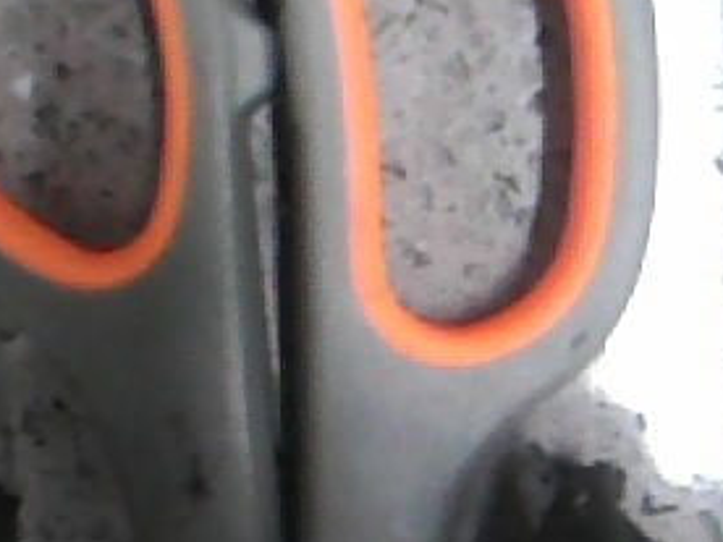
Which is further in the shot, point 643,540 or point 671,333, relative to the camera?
point 671,333

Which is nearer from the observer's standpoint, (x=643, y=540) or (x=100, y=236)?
(x=643, y=540)

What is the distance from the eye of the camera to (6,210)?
4.80 inches

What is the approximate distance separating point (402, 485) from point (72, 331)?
35 mm

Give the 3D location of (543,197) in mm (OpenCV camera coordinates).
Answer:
(18, -7, 129)

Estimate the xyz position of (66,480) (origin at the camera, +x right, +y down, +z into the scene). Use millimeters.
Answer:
(-30, 22, 133)

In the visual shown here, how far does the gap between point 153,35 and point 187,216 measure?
0.75 inches

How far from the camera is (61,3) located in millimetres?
129

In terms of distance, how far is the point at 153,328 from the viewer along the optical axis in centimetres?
12.1

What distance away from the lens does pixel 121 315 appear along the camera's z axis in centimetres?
12.1

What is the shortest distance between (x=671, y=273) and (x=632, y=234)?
0.037 ft

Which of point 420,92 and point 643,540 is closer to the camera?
point 643,540

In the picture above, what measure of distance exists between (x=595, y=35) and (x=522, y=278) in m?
0.03

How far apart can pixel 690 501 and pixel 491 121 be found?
0.04m

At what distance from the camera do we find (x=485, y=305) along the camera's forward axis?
0.431 feet

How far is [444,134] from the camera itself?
0.13 meters

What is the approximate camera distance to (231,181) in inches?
4.76

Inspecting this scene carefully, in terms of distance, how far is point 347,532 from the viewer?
12.4 centimetres

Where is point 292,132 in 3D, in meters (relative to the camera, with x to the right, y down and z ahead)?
(-0.007, -0.013, 0.121)

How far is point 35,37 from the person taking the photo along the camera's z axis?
0.424 ft
